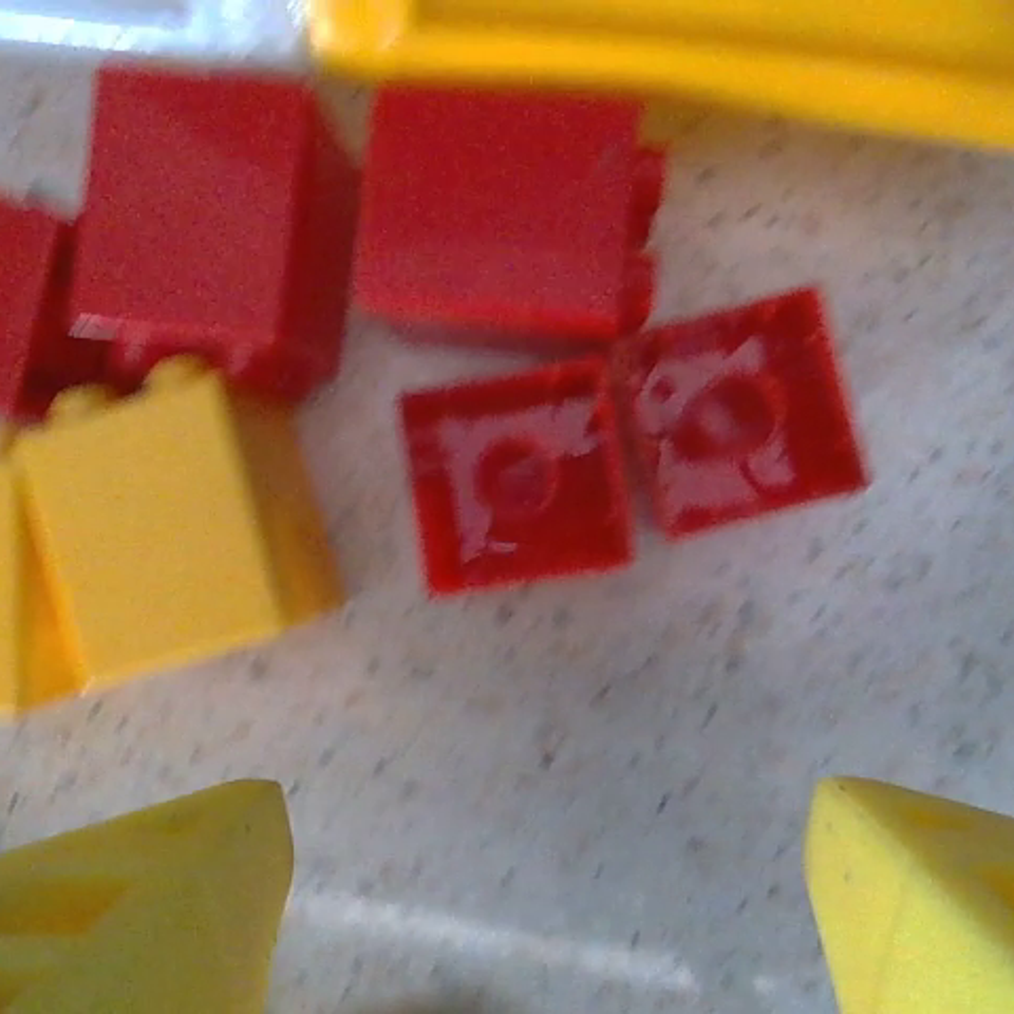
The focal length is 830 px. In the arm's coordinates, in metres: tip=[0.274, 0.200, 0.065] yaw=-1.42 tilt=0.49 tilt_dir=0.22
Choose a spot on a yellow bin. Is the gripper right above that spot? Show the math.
Yellow bin: at (700, 51)
Where the gripper would land: (554, 717)
Error right in the image ~ 0.021 m
Error up in the image ~ 0.099 m
Image right, in the arm's axes = (cos(yaw), sin(yaw)) = (cos(-1.42), sin(-1.42)) = (0.150, -0.989)
Image up, in the arm's axes = (-sin(yaw), cos(yaw)) = (0.989, 0.150)
Move = error right * image right + error up * image up = 0.021 * (0.150, -0.989) + 0.099 * (0.989, 0.150) = (0.101, -0.006) m
Goal = tip + move = (0.274, 0.200) + (0.101, -0.006) = (0.375, 0.194) m
Distance to move = sqrt(0.101**2 + (-0.006)**2) = 0.101 m
Lined up (within 0.02 m)? 0.101 >= 0.02, so no
